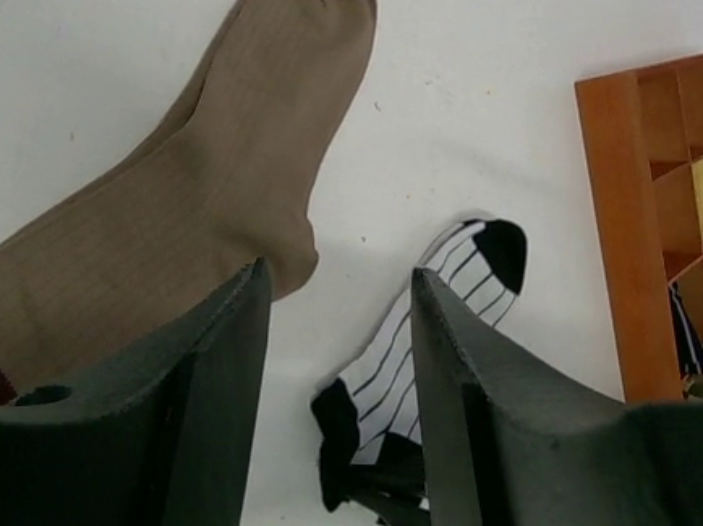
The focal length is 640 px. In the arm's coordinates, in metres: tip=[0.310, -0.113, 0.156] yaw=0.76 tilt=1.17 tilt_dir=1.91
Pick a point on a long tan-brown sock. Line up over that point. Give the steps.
Long tan-brown sock: at (209, 198)
Going straight down, the gripper lands at: (107, 275)
Gap right in the picture ≈ 0.042 m
Gap up in the picture ≈ 0.034 m
Picture right, in the arm's axes = (cos(yaw), sin(yaw)) = (cos(0.76), sin(0.76)) = (0.725, 0.689)
Picture up, in the arm's axes = (-sin(yaw), cos(yaw)) = (-0.689, 0.725)
Move = gap right × picture right + gap up × picture up = 0.042 × (0.725, 0.689) + 0.034 × (-0.689, 0.725) = (0.007, 0.054) m
Target = tip + move = (0.310, -0.113) + (0.007, 0.054) = (0.317, -0.059) m
Length of the move = √(0.007² + 0.054²) = 0.054 m
Lined up before moving (within 0.02 m)? 0.054 ≥ 0.02, so no
